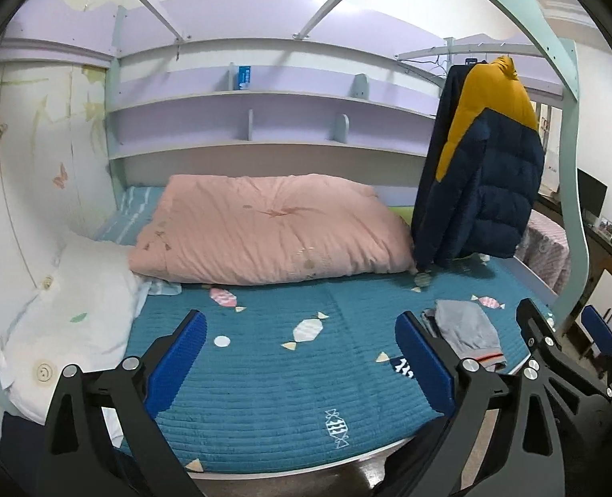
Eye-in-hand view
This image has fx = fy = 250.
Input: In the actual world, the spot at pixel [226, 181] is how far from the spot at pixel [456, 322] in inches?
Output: 28.6
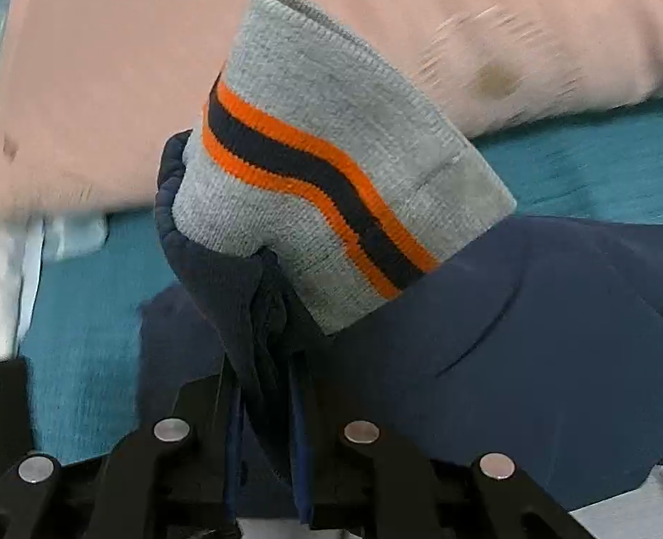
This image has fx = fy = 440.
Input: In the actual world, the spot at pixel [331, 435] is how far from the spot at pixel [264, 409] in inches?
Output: 1.1
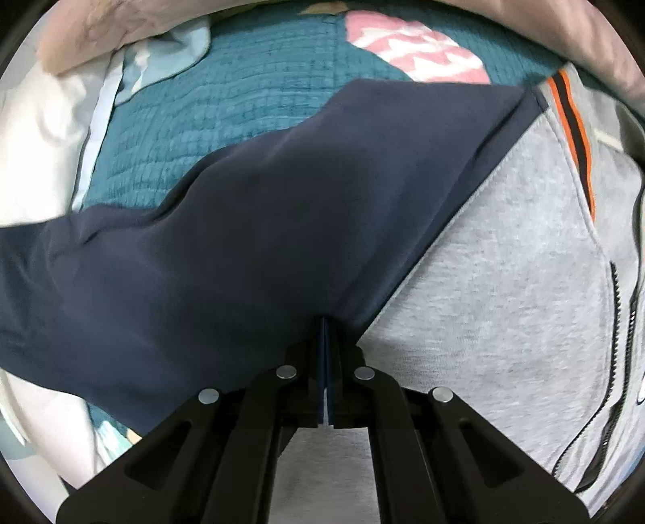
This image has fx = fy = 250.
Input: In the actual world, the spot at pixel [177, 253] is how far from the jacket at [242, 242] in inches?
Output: 1.7
